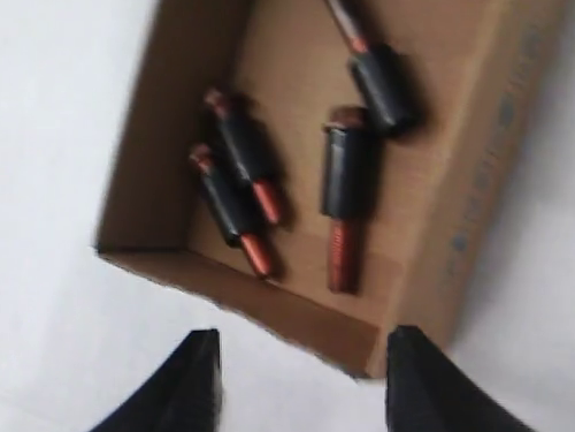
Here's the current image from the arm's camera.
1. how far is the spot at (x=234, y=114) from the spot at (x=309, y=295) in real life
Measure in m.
0.086 m
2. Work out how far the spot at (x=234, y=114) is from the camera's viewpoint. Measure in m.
0.248 m
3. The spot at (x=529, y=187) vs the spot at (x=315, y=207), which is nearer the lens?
The spot at (x=529, y=187)
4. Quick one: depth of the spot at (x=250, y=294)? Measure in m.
0.231 m
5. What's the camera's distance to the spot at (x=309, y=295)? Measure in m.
0.241 m
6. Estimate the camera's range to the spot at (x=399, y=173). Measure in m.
0.217 m
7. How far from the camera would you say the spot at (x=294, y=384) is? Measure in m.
0.245 m
